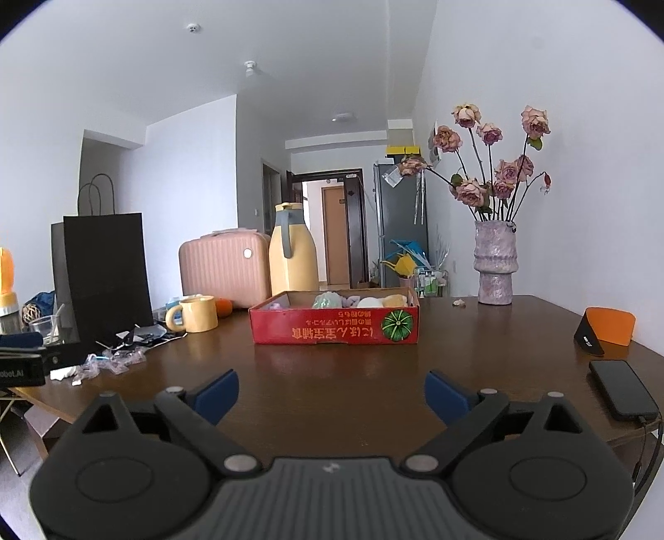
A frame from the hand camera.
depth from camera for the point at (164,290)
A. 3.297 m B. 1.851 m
A. 3.297 m
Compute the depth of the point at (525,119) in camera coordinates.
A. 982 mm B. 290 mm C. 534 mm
C. 534 mm
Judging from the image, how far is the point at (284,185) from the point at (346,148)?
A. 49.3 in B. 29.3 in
A. 49.3 in
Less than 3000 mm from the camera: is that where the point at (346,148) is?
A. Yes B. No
B. No
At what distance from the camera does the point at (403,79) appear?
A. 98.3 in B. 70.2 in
A. 98.3 in
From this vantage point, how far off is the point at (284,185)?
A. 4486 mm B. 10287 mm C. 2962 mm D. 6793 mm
A. 4486 mm
